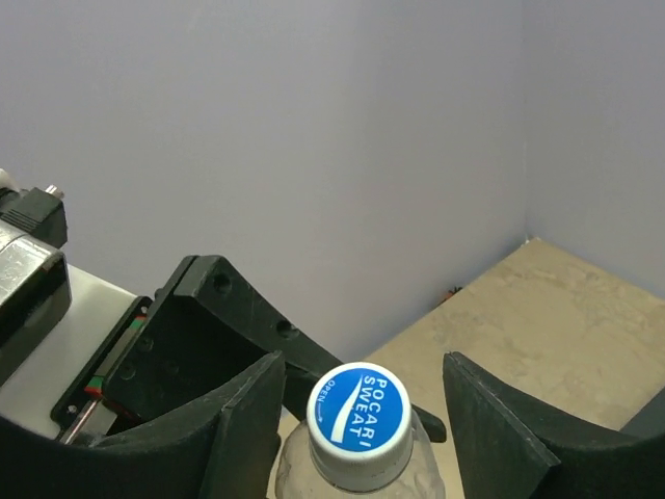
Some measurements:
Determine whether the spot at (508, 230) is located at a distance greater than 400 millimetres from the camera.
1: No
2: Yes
2
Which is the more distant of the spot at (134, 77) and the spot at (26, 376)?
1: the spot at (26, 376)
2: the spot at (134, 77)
2
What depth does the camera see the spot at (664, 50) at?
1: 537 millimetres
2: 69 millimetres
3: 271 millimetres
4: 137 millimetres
1
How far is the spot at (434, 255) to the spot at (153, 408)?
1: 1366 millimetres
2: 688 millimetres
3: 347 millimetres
2
